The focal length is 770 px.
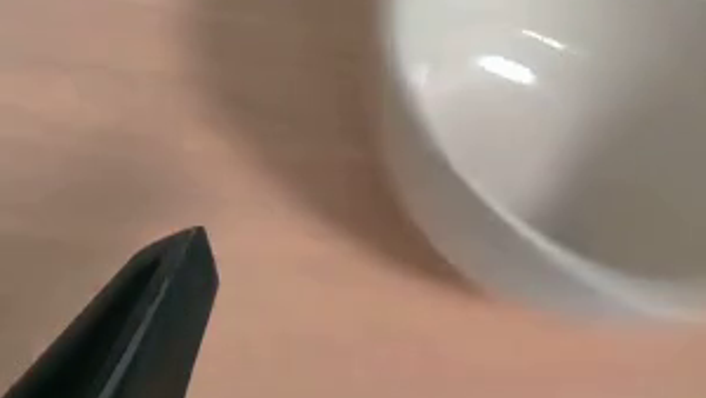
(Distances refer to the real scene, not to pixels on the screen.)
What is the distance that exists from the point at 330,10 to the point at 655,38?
0.116 meters

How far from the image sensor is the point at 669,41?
25.4 centimetres

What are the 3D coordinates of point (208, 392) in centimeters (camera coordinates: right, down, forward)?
(-3.8, 5.2, 20.4)

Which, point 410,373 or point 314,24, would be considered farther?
point 314,24

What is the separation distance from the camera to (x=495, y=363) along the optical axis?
23.7 cm

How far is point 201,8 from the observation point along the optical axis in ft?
0.891

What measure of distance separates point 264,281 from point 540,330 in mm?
93

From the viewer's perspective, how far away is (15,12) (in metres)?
0.247

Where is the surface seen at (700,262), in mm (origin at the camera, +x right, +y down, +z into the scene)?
(104, 19, 218)

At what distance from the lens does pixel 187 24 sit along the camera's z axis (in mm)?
266

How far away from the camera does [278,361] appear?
215mm

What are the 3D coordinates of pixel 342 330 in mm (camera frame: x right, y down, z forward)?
(-3, 39, 226)

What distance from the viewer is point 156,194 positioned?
0.230 metres

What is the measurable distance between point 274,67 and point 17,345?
12.2 centimetres

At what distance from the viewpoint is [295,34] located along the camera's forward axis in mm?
279

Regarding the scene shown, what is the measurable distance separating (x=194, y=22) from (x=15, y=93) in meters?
0.062

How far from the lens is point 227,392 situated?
8.10 inches

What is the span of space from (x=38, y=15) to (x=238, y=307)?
0.109 meters
